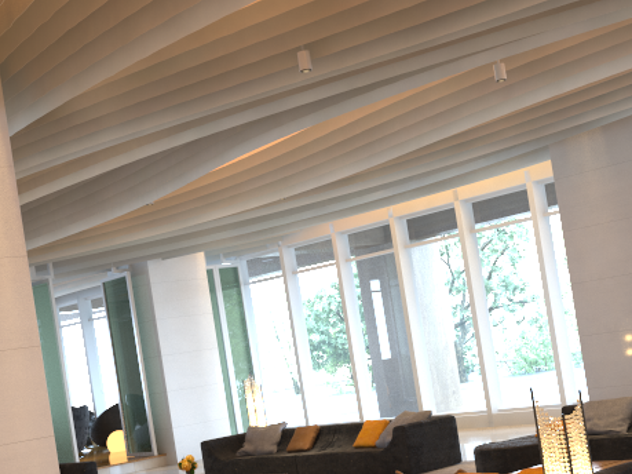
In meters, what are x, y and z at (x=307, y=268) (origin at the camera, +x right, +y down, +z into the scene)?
(-0.16, 0.56, 21.80)

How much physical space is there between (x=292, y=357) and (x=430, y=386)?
10.8ft

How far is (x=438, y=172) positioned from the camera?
16044mm

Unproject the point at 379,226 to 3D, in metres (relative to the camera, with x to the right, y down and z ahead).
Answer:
(1.04, -0.16, 20.50)

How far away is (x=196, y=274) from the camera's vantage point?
21464 millimetres

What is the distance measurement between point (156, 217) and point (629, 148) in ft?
20.6

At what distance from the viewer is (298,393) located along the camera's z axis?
22.1 metres

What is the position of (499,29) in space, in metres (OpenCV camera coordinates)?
(1.28, -1.45, 8.86)

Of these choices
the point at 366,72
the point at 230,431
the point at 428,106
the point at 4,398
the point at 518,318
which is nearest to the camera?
the point at 4,398

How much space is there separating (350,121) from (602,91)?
8.32 ft

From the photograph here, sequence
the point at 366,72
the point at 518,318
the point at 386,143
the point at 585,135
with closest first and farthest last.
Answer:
1. the point at 366,72
2. the point at 386,143
3. the point at 585,135
4. the point at 518,318

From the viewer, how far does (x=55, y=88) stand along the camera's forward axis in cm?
848

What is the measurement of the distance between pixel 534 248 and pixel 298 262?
513cm

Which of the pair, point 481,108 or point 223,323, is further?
point 223,323

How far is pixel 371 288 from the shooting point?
20695mm

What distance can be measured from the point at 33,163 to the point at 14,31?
8.34 feet

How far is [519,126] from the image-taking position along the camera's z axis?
13.8 meters

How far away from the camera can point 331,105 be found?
10503 mm

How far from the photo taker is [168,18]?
739 cm

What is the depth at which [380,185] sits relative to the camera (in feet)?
55.5

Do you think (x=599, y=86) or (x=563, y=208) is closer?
(x=599, y=86)

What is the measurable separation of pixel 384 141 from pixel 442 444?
350cm

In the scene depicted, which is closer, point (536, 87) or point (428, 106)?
point (536, 87)
